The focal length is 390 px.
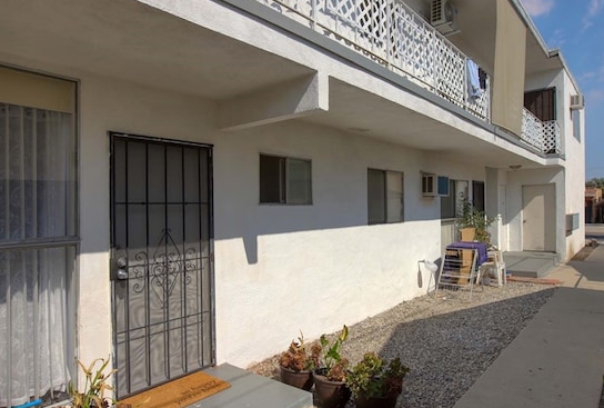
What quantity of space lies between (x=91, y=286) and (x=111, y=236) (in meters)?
0.45

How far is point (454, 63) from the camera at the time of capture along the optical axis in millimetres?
6706

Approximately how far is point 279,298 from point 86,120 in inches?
118

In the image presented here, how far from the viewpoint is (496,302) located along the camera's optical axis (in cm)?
761

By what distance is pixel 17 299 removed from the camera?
119 inches

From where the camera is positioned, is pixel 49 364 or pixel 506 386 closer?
pixel 49 364

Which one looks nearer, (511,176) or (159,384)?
(159,384)

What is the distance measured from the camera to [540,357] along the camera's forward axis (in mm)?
4688

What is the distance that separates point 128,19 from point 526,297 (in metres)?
8.40

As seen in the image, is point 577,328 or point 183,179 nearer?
point 183,179

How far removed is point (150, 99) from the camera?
149 inches

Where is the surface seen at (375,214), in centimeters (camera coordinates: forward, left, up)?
(721, -135, -18)

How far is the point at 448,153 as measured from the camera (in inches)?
369

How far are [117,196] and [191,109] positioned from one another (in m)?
1.18

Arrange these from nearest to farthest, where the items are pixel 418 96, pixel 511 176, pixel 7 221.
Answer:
pixel 7 221, pixel 418 96, pixel 511 176

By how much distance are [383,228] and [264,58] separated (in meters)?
4.78

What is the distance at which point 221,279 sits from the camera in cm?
435

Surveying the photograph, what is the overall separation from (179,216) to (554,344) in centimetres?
497

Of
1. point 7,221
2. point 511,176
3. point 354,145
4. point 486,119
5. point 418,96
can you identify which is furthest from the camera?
point 511,176

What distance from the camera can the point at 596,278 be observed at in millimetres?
9648

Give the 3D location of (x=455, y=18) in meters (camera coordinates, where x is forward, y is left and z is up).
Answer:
(8.33, -3.24, 3.91)

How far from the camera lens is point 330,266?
5943 millimetres

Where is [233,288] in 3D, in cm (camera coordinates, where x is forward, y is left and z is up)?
(447, 77, -96)
